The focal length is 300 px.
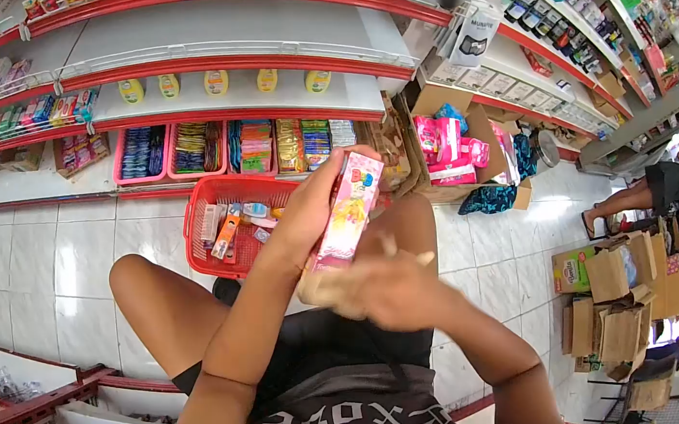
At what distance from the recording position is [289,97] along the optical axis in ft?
2.574

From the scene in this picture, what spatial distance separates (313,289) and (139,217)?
0.924m

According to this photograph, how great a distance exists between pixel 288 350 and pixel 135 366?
69.5 centimetres

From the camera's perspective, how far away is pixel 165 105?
68.2cm

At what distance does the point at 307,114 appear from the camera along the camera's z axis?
844mm

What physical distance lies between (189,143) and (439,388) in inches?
53.82

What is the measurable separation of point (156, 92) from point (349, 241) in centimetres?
74.0

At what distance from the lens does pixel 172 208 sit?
933 millimetres

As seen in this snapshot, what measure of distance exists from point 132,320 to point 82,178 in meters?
0.740

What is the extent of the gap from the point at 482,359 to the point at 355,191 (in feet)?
0.975

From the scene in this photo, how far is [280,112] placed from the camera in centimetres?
81.4

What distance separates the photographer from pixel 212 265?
0.924 metres

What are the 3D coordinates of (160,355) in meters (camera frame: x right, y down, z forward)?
(-0.292, 0.245, 0.387)

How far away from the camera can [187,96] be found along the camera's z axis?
0.696 m

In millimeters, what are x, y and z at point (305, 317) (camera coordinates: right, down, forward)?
(-70, 234, 627)

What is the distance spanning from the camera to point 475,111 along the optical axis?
3.513 ft

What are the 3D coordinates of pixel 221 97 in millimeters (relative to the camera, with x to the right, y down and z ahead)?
(-316, -320, 728)

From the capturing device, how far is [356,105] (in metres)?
0.842
